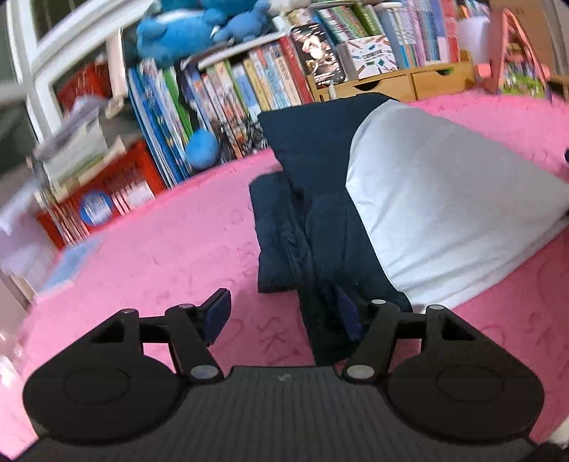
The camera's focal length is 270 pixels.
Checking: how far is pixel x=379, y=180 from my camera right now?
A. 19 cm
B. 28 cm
A. 19 cm
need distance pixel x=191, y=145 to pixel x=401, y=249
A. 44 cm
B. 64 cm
A. 44 cm
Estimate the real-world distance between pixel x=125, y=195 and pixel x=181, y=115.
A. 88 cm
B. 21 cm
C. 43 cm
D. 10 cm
B. 21 cm
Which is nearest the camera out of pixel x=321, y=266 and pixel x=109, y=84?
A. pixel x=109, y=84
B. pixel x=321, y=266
B. pixel x=321, y=266
